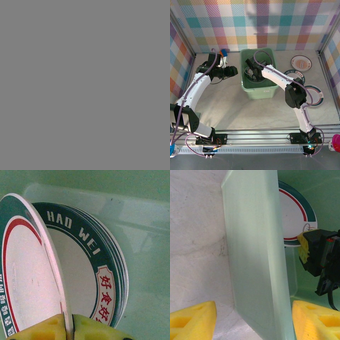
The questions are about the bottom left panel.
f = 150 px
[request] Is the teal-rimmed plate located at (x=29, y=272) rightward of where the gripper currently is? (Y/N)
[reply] N
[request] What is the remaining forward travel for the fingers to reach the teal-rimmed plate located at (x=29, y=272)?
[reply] That'd be 2.6 inches.
